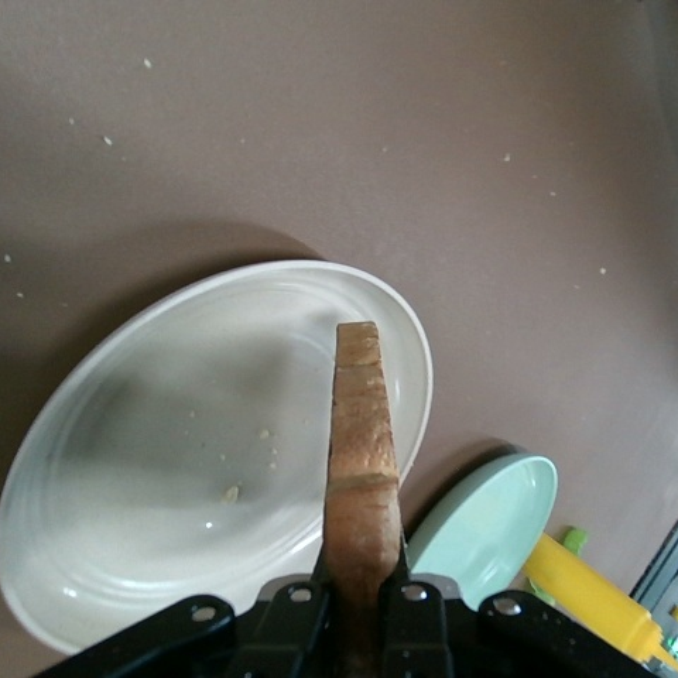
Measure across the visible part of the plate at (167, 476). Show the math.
True size ≈ 18.7 cm
Edges: (31, 631), (381, 282)
Size in the image = √((381 - 31)² + (631 - 282)²) = 494 px
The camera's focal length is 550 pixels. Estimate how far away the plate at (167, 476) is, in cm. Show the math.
Distance = focal length × true size / size in the image = 550 × 18.7 / 494 = 20.8 cm
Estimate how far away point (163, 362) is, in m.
0.201
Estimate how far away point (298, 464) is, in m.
0.283
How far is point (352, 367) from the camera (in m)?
0.180
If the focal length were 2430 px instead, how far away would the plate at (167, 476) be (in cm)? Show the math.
Distance = focal length × true size / size in the image = 2430 × 18.7 / 494 = 92.0 cm
